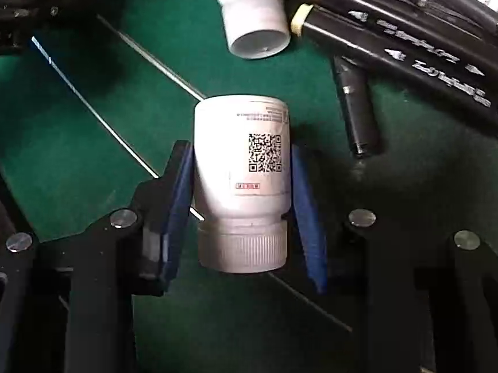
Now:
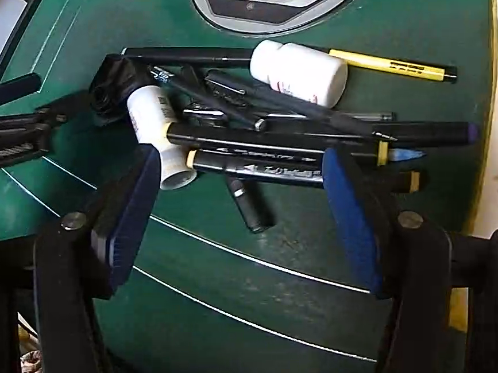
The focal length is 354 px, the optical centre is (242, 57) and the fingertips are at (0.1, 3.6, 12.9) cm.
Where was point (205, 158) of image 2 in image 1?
[323, 21]
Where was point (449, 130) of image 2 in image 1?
out of view
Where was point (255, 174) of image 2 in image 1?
[394, 67]
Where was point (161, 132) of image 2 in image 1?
out of view
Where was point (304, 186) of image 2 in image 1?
[444, 110]
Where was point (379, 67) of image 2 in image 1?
out of view
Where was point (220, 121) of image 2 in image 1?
out of view
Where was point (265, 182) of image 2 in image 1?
[389, 88]
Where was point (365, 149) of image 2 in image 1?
out of view
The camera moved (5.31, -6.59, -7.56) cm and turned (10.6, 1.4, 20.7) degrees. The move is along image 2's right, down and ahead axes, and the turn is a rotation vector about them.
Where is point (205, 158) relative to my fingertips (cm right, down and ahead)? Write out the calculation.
Match in image 1: (323, 21)
Lens distortion: small
Without the rotation = (323, 21) rotated by (-10.6, -1.4, -20.7) degrees = (307, 61)
Disparity in x = 307 - 205 = 102 px
Pixels from centre = 307 - 242 = 65 px
Depth = (focal length * move right - pixels from centre * move ahead) / disparity = (354 * 5.31 - 65 * (-7.56)) / 102 = (1879.74 - (-491.4)) / 102 = 2371.14 / 102 = 23.2 cm
Right of the camera ~ -2.5 cm
Down from the camera ~ 6.8 cm
Offset = (right, down, depth) - fingertips = (-2.5, 6.8, 23.2) - (0.1, 3.6, 12.9) = (-2.6, 3.2, 10.3) cm
Would closing now pinch that exact spot? no
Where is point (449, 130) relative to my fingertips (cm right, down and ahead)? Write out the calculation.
Match in image 1: out of view, so can't triangulate
Depth by eye ~ 18.8 cm
Right of the camera ~ 12.8 cm
Down from the camera ~ 4.5 cm
Offset = (right, down, depth) - fingertips = (12.8, 4.5, 18.8) - (0.1, 3.6, 12.9) = (12.7, 0.9, 5.9) cm
Would closing now pinch that exact spot? no
